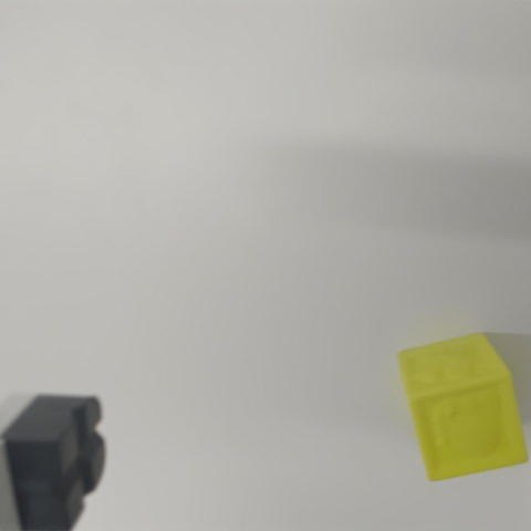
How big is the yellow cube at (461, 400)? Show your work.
Real size ≈ 7.3 cm
Opposite edges: (448, 341), (478, 471)
Size in pixels = sqrt((478 - 448)^2 + (471 - 341)^2) = 133 px
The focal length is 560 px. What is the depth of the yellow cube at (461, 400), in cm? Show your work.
Distance = focal length * real size / size in pixels = 560 * 7.3 / 133 = 30.7 cm
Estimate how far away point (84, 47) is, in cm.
29.7
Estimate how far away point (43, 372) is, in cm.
34.8
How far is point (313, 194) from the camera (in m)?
0.32
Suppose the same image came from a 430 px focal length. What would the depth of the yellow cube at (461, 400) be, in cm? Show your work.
Distance = focal length * real size / size in pixels = 430 * 7.3 / 133 = 23.6 cm
